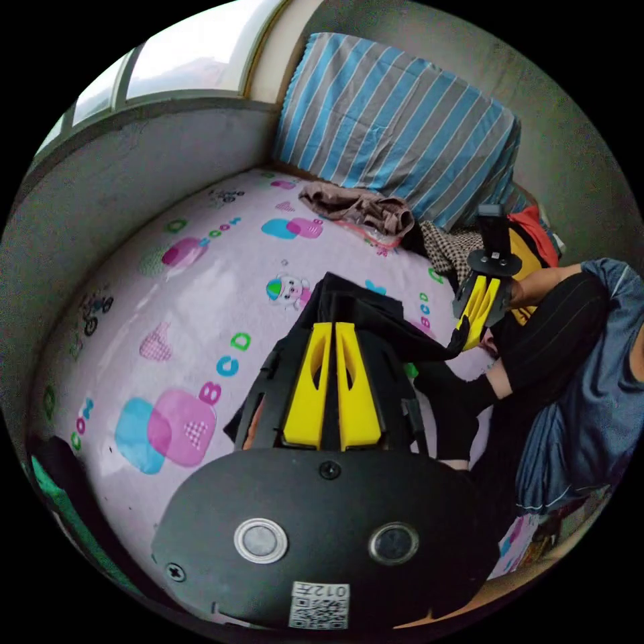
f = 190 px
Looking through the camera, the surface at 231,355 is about 338 millimetres away.
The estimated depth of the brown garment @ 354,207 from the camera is 652 millimetres.
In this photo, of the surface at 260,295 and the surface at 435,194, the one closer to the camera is the surface at 260,295.
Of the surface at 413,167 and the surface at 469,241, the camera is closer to the surface at 413,167.
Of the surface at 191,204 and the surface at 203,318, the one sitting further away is the surface at 191,204.
